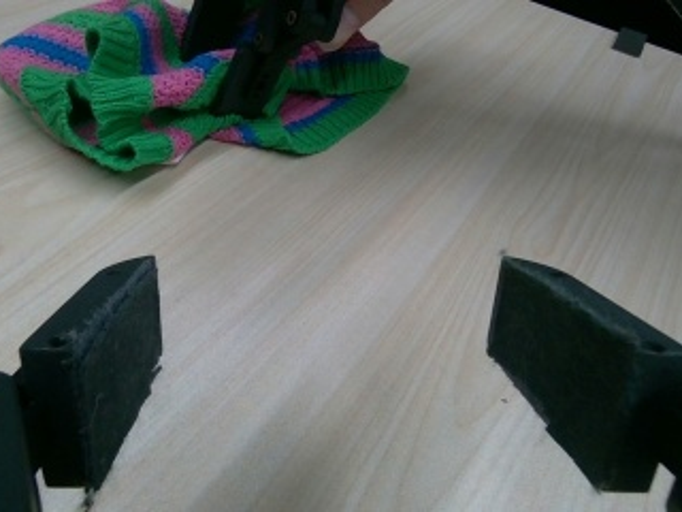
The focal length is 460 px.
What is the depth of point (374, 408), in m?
0.151
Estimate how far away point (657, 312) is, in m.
0.190
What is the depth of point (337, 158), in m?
0.232
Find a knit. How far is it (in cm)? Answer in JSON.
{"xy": [92, 69], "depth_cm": 20.8}
